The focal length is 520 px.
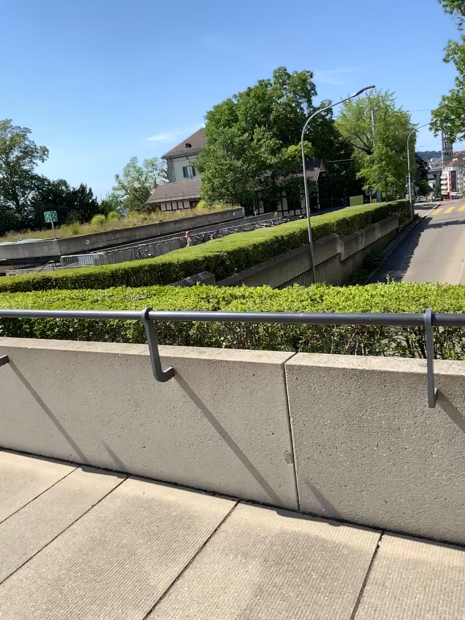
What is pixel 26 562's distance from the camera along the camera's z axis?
2387 mm

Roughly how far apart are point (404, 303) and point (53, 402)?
225 centimetres

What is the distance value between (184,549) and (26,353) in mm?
1699

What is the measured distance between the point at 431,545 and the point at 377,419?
578mm

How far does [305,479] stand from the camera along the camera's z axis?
2.52 meters

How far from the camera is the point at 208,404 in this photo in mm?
2682

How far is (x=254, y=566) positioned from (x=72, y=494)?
1222mm

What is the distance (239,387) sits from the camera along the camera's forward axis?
2.56 m

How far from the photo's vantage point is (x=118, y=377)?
9.64 ft

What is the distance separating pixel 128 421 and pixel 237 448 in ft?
2.34

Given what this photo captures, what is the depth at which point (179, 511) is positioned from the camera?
2.66 metres

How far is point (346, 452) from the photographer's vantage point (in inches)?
93.7

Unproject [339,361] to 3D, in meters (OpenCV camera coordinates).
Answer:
(0.48, 0.26, 2.29)

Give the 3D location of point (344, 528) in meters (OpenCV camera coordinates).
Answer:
(0.53, 1.05, 2.41)

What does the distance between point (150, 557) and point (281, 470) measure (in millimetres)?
733

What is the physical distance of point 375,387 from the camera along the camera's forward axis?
2.24 meters

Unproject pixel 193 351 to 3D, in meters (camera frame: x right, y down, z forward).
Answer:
(-0.20, 0.25, 2.69)

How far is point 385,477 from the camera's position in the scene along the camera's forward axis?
232 cm
